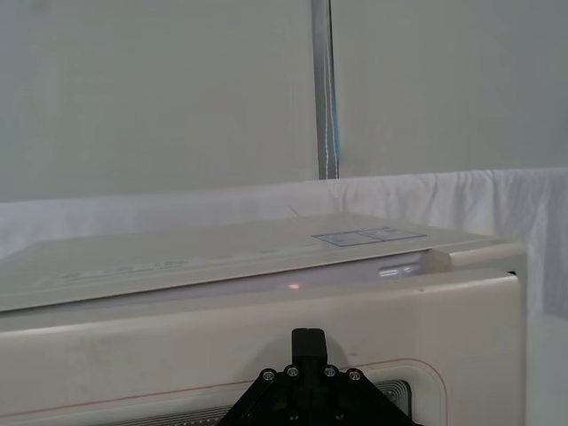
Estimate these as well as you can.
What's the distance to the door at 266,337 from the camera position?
17.8 cm
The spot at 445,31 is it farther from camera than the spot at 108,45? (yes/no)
Yes
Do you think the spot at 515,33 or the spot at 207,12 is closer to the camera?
The spot at 207,12
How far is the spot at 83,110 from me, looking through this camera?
70.7 cm
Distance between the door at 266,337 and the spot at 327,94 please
79.5 cm
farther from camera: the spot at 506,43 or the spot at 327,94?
The spot at 506,43
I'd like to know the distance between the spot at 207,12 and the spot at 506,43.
85.5 cm
